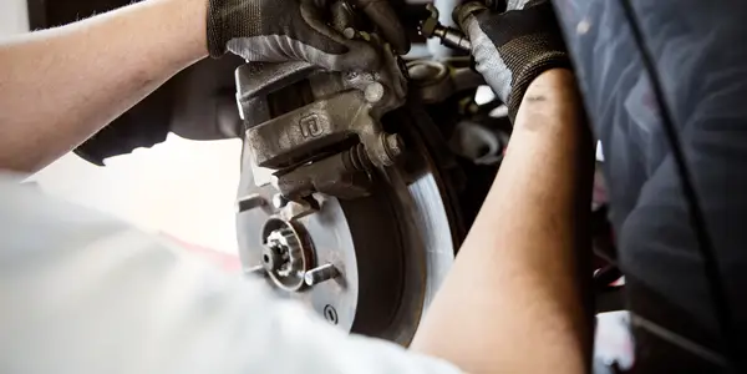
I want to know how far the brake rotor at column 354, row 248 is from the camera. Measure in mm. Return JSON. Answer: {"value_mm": 1030}
